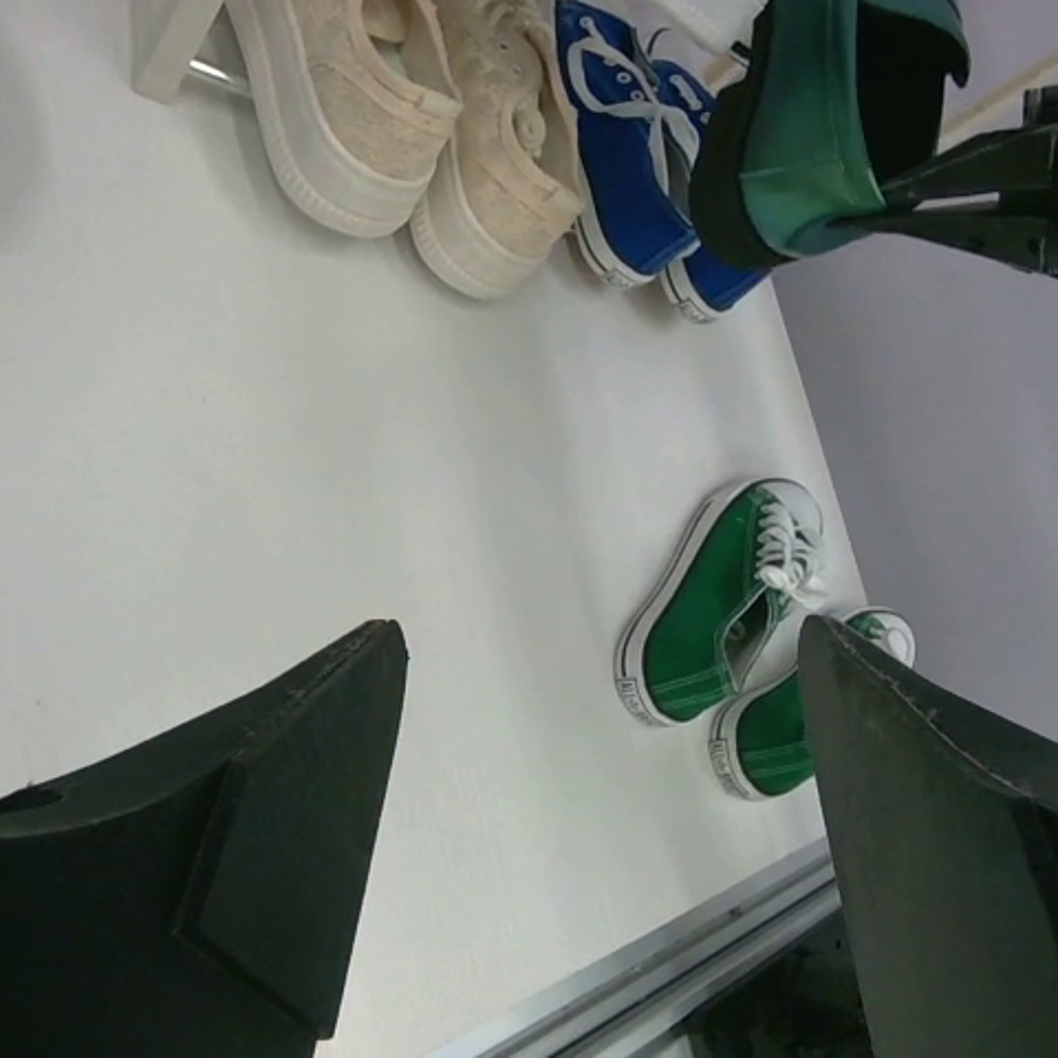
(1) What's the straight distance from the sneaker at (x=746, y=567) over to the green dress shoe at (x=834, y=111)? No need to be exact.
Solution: 280 millimeters.
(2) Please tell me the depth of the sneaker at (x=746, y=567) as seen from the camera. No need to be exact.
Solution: 572 millimeters.
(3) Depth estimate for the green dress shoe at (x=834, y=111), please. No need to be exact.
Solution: 397 millimeters.
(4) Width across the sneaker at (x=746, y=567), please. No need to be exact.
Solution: 86 millimeters.
